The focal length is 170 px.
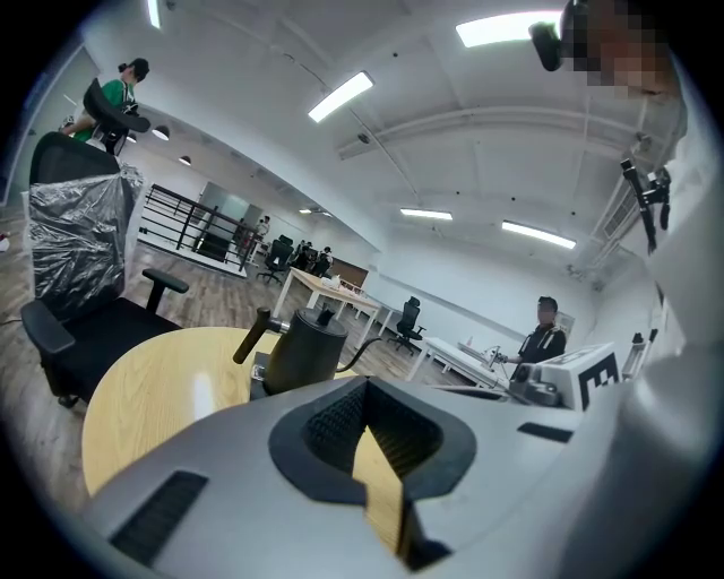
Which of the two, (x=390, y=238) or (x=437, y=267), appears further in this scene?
(x=390, y=238)

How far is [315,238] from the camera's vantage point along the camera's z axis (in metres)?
6.101

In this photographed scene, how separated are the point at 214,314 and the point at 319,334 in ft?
6.522

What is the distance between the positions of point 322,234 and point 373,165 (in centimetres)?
328.5

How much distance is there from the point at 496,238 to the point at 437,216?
1671mm

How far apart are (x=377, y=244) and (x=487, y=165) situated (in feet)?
12.259

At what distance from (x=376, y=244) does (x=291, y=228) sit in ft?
9.619

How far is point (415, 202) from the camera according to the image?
13.290 ft

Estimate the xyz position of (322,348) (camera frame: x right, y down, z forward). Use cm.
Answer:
(-6.8, 9.9, 27.5)

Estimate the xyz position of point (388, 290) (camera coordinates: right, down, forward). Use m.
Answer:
(0.782, -0.018, 5.283)

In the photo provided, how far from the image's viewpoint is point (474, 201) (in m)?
2.917

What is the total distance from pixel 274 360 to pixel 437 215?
3.734m

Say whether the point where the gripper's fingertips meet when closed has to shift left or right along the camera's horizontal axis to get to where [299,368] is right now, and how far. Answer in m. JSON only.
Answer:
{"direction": "left", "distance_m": 0.116}

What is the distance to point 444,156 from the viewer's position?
2.364m

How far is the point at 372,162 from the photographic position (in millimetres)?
3341

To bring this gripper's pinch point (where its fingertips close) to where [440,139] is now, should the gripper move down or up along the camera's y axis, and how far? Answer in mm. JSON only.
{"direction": "up", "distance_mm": 2491}

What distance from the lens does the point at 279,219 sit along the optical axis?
5087 mm

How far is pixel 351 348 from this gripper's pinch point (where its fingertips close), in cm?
266.2

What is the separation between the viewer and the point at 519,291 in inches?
122.60

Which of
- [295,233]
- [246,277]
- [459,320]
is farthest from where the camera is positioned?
[295,233]

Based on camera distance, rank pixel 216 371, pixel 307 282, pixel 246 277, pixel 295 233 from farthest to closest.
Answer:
pixel 295 233, pixel 246 277, pixel 307 282, pixel 216 371

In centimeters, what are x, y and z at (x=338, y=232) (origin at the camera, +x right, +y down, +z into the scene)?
(-91.0, -215.0, 605.2)

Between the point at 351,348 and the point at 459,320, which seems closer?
the point at 351,348

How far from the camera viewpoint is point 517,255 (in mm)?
3234

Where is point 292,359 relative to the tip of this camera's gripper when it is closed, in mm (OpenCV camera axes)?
(-128, 62, 154)

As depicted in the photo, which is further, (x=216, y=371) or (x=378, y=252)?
(x=378, y=252)

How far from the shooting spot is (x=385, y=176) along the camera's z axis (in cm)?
366.1
